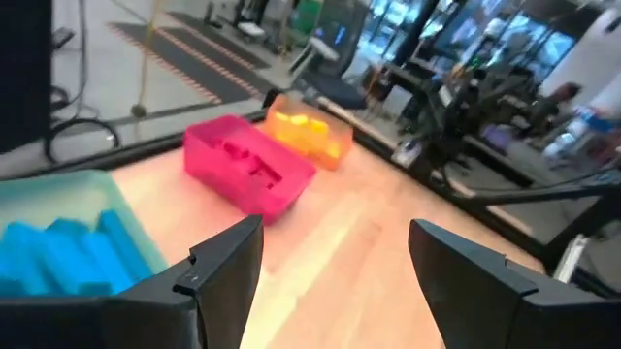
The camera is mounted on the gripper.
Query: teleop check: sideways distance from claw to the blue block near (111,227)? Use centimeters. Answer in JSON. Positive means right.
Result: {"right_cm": -20.5}
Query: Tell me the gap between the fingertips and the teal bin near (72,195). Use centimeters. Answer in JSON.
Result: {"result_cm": 33.1}
